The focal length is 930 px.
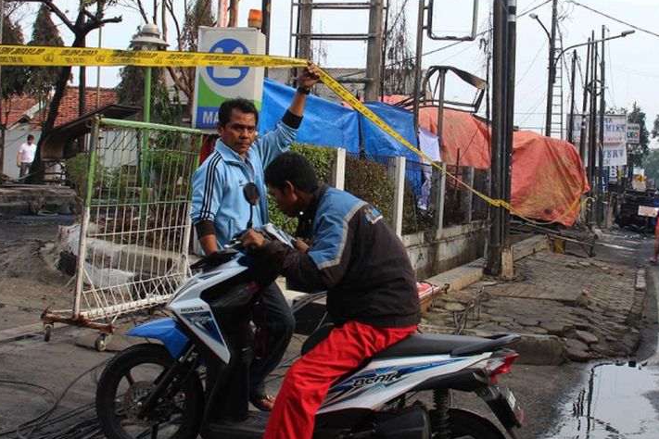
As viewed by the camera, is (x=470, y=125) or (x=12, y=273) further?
(x=470, y=125)

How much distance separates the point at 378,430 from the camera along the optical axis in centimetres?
404

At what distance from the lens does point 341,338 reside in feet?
13.1

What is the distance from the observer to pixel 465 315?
31.3 feet

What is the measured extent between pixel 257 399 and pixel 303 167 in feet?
4.68

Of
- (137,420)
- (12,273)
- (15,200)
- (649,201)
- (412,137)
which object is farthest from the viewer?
(649,201)

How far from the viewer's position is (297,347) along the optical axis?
787 centimetres

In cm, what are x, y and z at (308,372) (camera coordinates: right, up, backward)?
(-9, -65, -396)

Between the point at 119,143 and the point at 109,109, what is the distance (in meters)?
1.73

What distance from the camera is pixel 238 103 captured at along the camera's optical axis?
17.2 feet

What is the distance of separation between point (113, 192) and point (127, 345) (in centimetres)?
119

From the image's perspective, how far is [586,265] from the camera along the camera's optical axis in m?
18.5

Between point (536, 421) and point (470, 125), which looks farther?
point (470, 125)

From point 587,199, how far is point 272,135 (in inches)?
1113

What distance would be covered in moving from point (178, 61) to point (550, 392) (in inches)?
145

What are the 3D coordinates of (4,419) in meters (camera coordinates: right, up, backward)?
(-1.77, -1.09, -5.26)

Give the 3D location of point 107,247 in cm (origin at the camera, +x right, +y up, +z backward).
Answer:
(-170, -22, -734)

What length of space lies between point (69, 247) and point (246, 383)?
5494mm

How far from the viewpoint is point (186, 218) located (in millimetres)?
8354

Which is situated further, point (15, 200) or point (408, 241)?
point (15, 200)

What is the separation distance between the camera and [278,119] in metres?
8.96

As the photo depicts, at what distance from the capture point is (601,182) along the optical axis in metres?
46.5

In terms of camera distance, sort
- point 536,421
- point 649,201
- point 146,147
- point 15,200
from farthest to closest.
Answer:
point 649,201 > point 15,200 > point 146,147 > point 536,421
